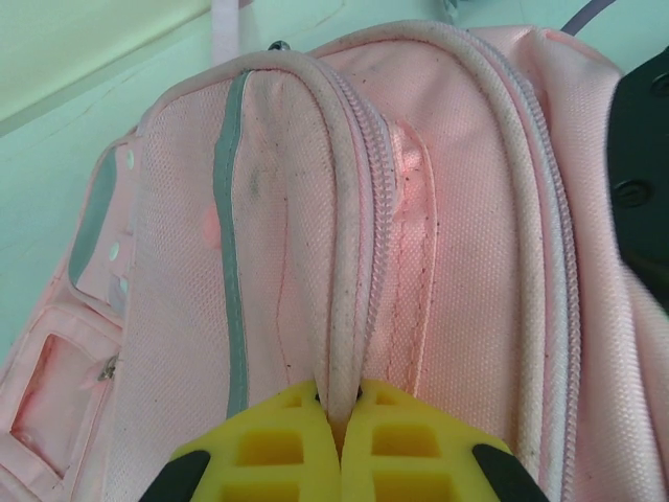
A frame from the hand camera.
**Question:** Which object has the greater depth, the surface at (333, 260) or the surface at (327, 20)?
**Answer:** the surface at (327, 20)

**Question:** Which object has the greater depth, the surface at (633, 22) or the surface at (566, 206)?
**Answer:** the surface at (633, 22)

**Question:** Which object has the greater depth, the surface at (604, 158) or the surface at (212, 453)?
**Answer:** the surface at (604, 158)

**Question:** What's the depth to the surface at (283, 33)?
**Answer:** 0.418 m

**Question:** How far apart, point to point, are the surface at (333, 260) and the surface at (604, 158)?
**Answer:** 0.064 m

